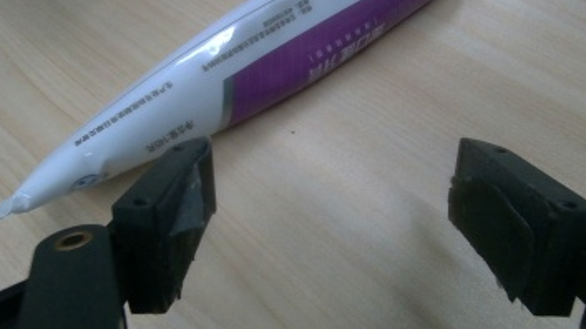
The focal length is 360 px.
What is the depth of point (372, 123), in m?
0.14
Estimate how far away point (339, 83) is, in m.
0.15
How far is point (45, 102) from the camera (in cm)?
15.4
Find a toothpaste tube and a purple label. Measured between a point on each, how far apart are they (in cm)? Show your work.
Toothpaste tube: at (296, 30), depth ≈ 12.8 cm
Purple label: at (309, 55), depth ≈ 13.2 cm
Difference in the image plane ≈ 0.9 cm
Depth difference = 13.2 - 12.8 = 0.4 cm
Straight-line distance = sqrt(difference in the image plane^2 + depth difference^2) = sqrt(0.9^2 + 0.4^2) = 1.0 cm
